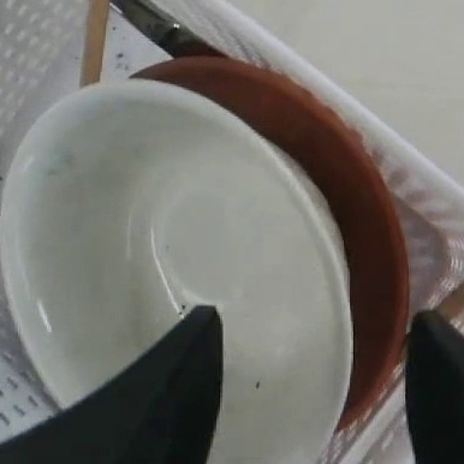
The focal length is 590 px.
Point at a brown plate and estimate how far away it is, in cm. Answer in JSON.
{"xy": [338, 167], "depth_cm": 19.0}
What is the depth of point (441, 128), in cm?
25.0
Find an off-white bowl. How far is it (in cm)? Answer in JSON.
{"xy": [159, 250], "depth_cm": 22.6}
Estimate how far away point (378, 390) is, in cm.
20.2
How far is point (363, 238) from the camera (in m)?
0.193
